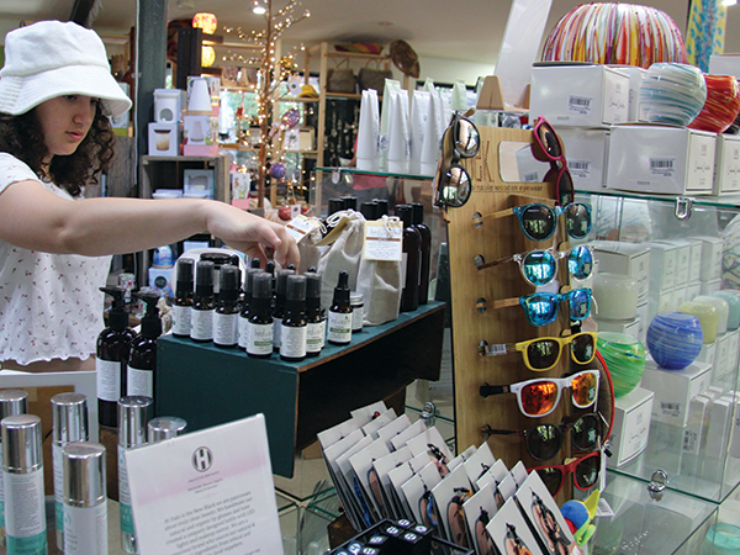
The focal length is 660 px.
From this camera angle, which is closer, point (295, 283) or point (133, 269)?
point (295, 283)

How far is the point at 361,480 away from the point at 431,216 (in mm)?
1091

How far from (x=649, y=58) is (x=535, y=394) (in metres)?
1.03

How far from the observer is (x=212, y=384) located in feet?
4.01

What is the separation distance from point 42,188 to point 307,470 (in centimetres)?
84

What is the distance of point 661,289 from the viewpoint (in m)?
1.69

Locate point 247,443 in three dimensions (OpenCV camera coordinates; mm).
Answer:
(-165, 223, 885)

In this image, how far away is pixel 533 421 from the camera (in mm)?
1512

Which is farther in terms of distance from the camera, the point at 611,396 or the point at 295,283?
the point at 611,396

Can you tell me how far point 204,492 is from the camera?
0.84m

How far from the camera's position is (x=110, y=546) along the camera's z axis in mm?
963

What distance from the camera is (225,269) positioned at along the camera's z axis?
122 centimetres

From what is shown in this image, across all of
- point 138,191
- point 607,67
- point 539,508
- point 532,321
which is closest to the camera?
point 539,508

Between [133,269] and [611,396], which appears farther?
[133,269]

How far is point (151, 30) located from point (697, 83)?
4.20m

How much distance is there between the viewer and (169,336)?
128cm

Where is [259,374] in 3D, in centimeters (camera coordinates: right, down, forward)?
(-20, 17, 117)

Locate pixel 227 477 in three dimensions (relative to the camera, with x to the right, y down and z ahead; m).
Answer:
(-0.19, 0.26, 0.86)

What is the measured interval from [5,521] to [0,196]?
0.75 meters

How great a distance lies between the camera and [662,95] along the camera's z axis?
1.55m

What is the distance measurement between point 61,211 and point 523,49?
4.93 feet

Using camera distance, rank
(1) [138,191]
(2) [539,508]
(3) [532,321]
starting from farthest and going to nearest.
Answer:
(1) [138,191] → (3) [532,321] → (2) [539,508]

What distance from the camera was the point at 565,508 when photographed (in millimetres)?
1316
